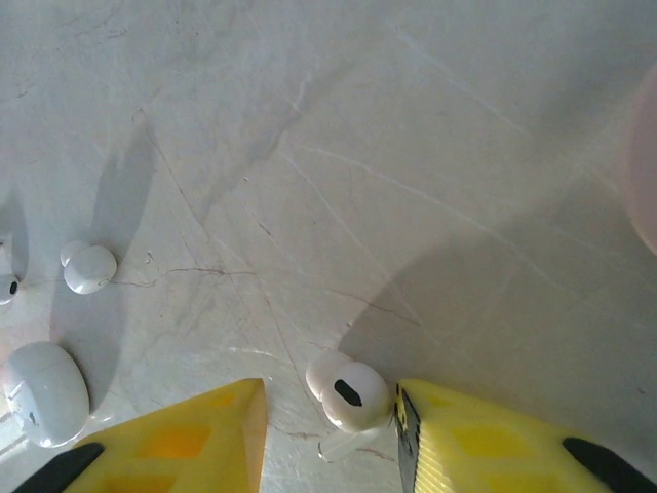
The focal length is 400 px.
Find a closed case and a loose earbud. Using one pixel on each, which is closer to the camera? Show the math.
Closed case: pixel (46, 393), depth: about 17.4 cm
Loose earbud: pixel (349, 393), depth: about 8.9 cm
Comparison: 8.9 < 17.4
Closer to the camera: loose earbud
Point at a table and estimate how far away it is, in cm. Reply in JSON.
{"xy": [431, 153], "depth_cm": 8.1}
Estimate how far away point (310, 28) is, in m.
0.09
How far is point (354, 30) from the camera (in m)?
0.09
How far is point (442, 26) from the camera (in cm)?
7.5
